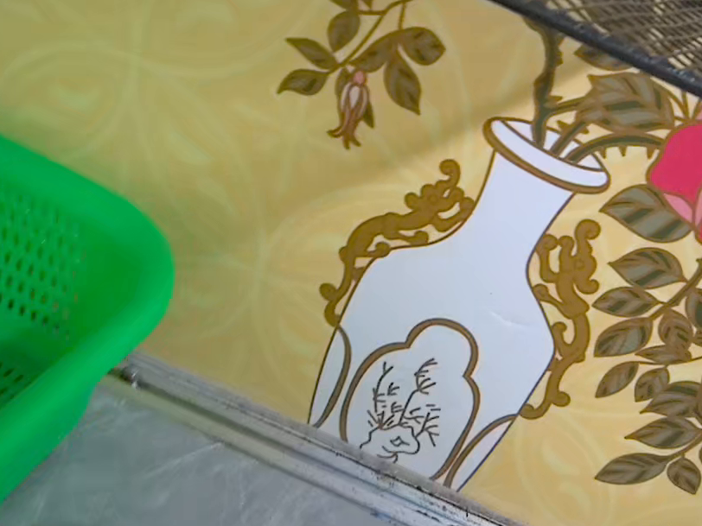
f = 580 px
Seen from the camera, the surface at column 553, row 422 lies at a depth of 37.1 centimetres.
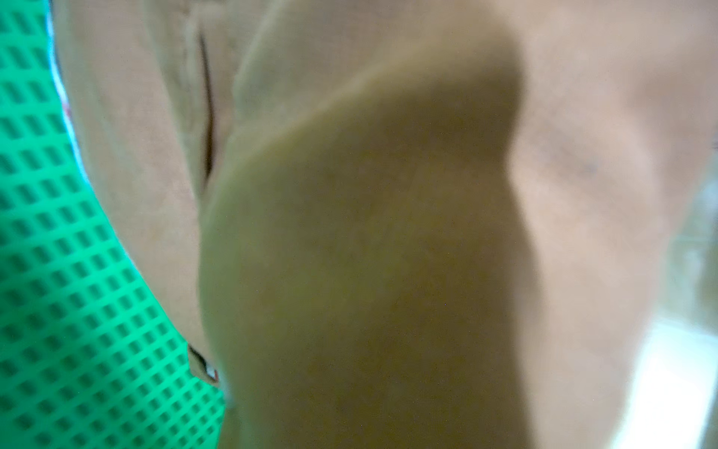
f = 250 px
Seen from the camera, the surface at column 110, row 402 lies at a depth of 13.2 centimetres.
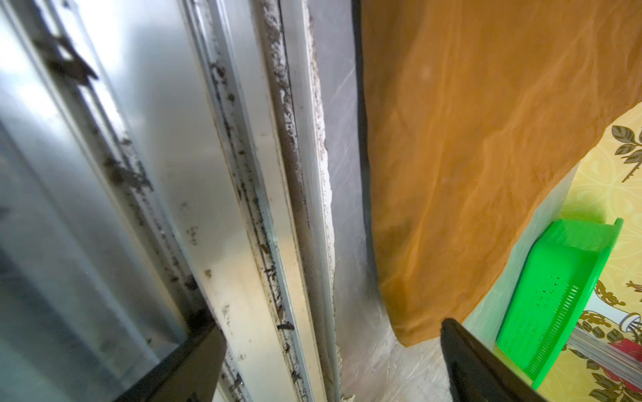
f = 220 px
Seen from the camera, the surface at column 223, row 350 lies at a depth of 9.7 centimetres.
